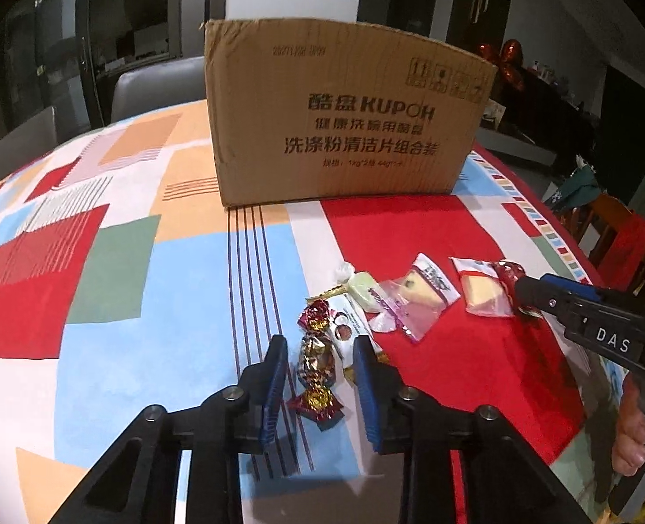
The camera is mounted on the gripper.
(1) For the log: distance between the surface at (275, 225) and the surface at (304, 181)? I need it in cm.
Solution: 4.4 centimetres or so.
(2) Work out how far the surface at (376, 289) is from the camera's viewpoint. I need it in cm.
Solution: It's roughly 16.4 centimetres from the lens.
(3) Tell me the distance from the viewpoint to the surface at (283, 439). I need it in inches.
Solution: About 4.3 inches.
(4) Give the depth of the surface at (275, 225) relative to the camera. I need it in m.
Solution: Somewhere near 0.208 metres.
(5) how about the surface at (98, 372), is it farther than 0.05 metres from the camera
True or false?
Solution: true
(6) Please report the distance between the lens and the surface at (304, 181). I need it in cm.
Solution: It's roughly 21.4 centimetres from the lens.
